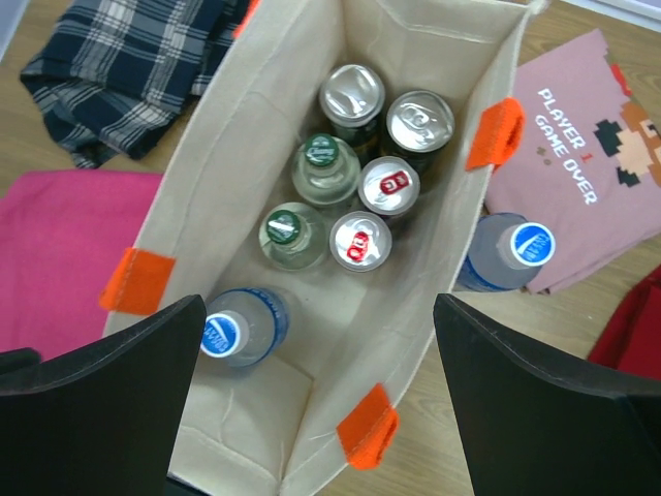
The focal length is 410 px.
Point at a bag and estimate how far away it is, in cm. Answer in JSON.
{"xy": [258, 431], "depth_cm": 27.2}
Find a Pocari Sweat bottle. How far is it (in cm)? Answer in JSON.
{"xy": [510, 248], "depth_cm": 26.6}
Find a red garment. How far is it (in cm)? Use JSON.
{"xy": [627, 346], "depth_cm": 42.9}
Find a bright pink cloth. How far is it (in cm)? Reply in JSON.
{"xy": [69, 222], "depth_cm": 46.8}
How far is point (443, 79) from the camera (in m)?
0.31
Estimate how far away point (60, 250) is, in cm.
46.5
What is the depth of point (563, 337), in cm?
45.8
